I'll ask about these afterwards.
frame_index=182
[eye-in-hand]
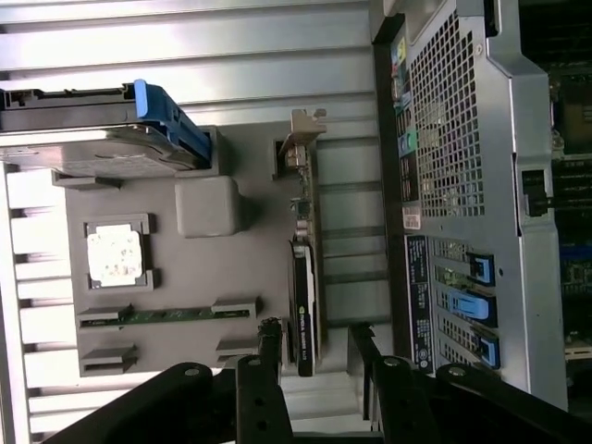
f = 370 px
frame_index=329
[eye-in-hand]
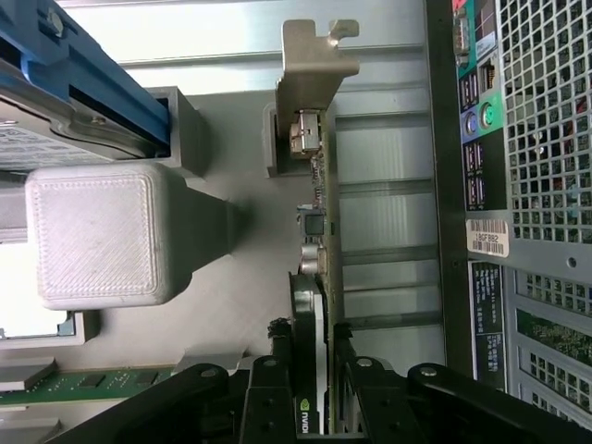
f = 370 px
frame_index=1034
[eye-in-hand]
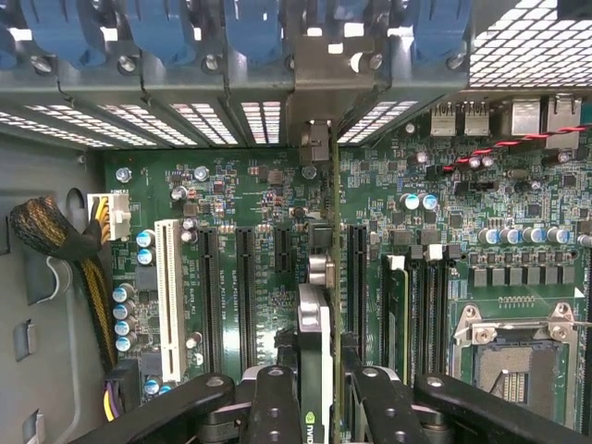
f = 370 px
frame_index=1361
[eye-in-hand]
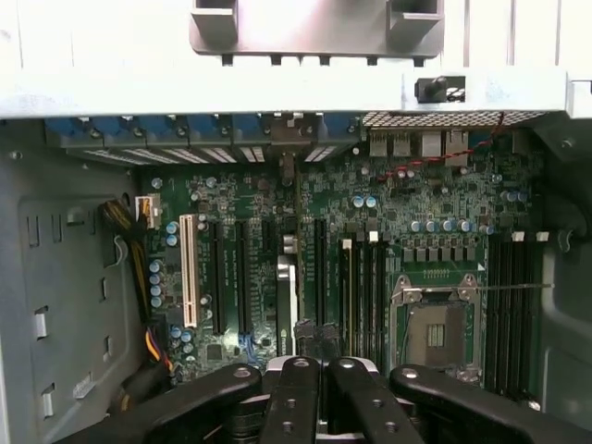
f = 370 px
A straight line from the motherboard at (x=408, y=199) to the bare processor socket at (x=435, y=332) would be 4 in long.
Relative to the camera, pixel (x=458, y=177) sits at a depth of 11 in.
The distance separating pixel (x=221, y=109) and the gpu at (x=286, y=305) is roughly 5 in.
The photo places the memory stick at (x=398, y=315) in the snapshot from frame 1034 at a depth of 7 in.
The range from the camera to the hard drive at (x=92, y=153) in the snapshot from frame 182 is 8 in.
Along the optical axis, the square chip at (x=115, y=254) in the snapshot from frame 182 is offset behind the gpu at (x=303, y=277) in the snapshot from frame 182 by 2 in.
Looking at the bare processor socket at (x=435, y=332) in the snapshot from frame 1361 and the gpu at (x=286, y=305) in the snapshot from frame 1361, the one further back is the bare processor socket.
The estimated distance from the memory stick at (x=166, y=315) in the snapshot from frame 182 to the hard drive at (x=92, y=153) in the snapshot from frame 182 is 6 in.
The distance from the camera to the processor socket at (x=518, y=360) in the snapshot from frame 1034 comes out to 8 in.
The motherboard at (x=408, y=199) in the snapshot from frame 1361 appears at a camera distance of 11 in.
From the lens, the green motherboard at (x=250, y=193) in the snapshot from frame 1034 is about 8 in away.
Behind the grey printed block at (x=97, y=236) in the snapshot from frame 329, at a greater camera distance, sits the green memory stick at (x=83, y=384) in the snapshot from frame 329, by 5 in.
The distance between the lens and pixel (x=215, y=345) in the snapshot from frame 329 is 8 in.
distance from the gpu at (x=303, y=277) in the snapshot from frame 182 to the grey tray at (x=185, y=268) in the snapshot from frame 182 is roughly 5 in
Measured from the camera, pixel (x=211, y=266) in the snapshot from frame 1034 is 8 in away.
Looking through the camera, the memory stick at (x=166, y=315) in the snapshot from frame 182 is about 12 in away.
